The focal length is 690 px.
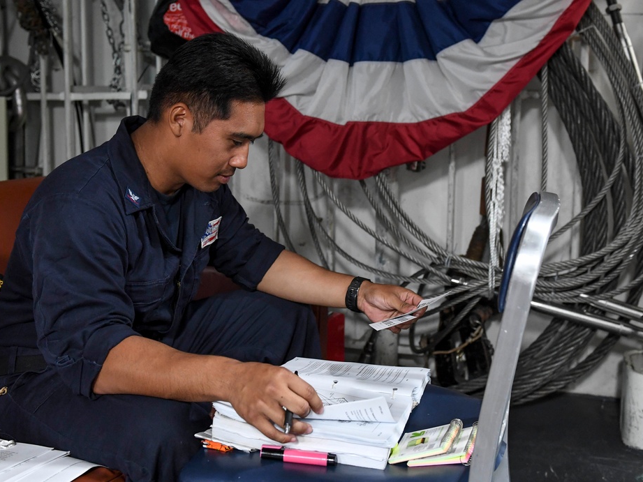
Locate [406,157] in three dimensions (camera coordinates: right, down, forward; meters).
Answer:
(0.27, -0.26, 2.15)

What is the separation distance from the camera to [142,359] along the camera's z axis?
3.71ft

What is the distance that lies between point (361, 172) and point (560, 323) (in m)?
0.86

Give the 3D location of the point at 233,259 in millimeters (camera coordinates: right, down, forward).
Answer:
(-225, 46, 1759)

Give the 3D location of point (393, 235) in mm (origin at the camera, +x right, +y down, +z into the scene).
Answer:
(264, -21, 2523)

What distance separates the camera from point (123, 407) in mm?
1181

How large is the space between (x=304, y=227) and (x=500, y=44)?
103cm

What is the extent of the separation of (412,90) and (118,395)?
52.7 inches

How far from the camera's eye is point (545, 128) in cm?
226

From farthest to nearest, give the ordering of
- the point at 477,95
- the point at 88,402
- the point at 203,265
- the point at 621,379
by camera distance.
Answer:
the point at 621,379 → the point at 477,95 → the point at 203,265 → the point at 88,402

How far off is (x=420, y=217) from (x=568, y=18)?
91 centimetres

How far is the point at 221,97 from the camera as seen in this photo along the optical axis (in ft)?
4.46

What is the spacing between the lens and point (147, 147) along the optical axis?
144 centimetres

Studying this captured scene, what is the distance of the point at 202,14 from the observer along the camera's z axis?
2170 mm

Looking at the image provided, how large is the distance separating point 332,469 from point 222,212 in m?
0.87

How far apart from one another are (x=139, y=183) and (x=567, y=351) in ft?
5.13

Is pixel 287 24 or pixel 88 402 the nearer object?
pixel 88 402

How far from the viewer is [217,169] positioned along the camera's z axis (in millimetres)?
1428

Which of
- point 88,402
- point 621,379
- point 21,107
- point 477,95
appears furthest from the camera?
point 21,107

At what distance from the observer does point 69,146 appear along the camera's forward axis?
9.03 ft

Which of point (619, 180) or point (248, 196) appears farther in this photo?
point (248, 196)

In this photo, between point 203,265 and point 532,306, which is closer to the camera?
point 203,265

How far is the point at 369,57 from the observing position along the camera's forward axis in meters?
2.16
